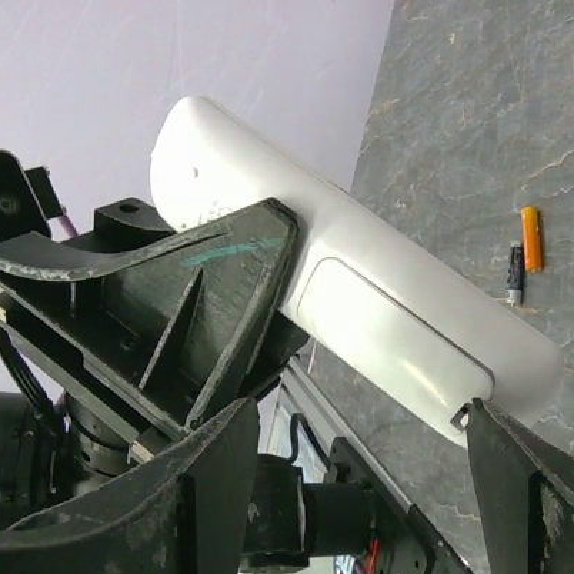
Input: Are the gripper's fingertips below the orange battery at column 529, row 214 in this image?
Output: yes
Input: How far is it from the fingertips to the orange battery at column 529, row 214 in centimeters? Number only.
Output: 26.0
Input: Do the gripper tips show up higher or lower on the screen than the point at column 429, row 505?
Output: higher
